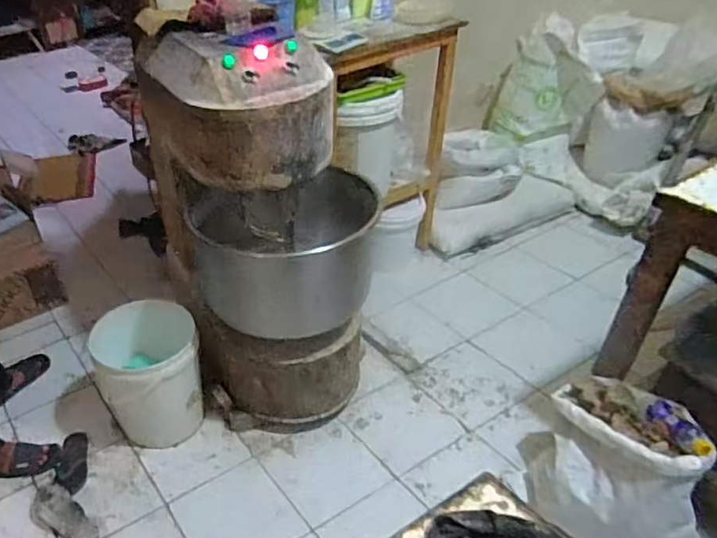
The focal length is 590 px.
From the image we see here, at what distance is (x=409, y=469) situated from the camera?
1.688 metres

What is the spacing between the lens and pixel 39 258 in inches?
84.31

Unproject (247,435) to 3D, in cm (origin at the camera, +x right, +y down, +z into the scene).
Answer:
(-34.8, 51.8, 174.1)

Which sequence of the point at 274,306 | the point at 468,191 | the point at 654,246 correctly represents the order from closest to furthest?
the point at 654,246 < the point at 274,306 < the point at 468,191

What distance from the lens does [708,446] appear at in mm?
1376

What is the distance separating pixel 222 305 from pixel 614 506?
106.3cm

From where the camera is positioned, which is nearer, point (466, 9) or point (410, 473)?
point (410, 473)

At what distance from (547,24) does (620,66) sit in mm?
373

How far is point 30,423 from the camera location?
65.36 inches

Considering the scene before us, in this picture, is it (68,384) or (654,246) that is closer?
(654,246)

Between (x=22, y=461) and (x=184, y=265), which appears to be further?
(x=184, y=265)

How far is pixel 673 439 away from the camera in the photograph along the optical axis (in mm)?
1425

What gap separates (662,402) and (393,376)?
29.16 inches

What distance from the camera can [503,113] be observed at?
8.764ft

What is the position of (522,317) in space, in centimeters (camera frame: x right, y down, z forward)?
(56.5, 19.2, 230.4)

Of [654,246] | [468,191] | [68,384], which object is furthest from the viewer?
[468,191]

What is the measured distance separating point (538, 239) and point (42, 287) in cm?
197.7

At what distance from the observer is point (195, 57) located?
1.420m

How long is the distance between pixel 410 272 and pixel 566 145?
0.941 metres

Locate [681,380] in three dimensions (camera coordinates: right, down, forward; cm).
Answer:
(75.0, 28.4, 158.5)

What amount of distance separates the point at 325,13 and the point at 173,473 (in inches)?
60.52

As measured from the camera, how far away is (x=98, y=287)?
86.46 inches

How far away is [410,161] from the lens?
7.549 ft
